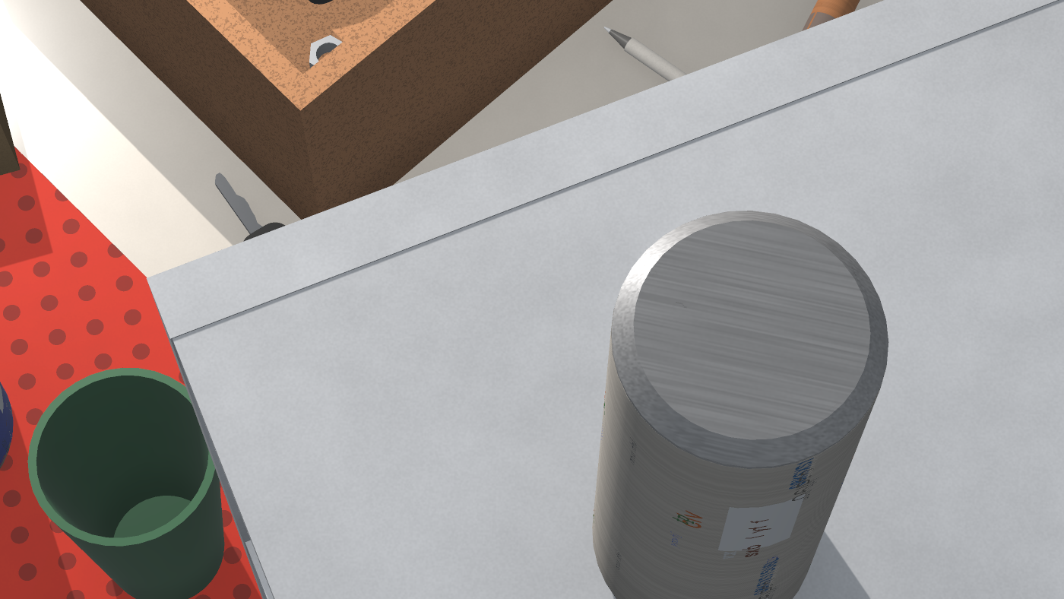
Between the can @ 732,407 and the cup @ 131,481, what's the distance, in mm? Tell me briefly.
The distance of the can @ 732,407 from the cup @ 131,481 is about 528mm.
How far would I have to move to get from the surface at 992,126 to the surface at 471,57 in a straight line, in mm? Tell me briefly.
The vector from the surface at 992,126 to the surface at 471,57 has a length of 389mm.
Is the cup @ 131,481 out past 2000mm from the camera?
no
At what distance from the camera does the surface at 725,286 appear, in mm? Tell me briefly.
The range from the camera to the surface at 725,286 is 452mm.
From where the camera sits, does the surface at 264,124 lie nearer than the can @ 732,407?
no
